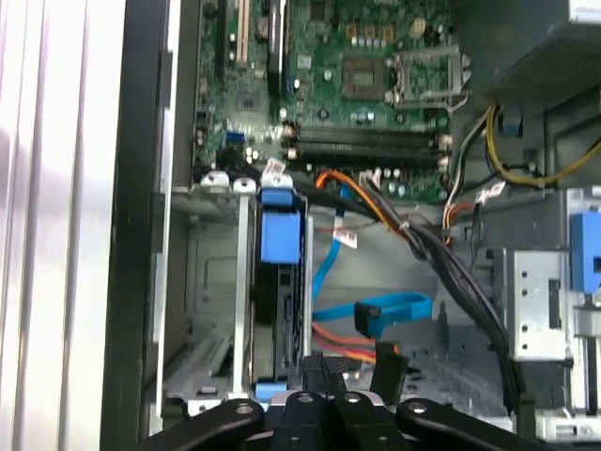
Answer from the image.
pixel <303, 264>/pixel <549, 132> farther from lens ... pixel <549, 132>
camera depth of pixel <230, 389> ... 8 inches
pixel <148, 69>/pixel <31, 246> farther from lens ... pixel <31, 246>
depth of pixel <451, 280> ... 10 inches
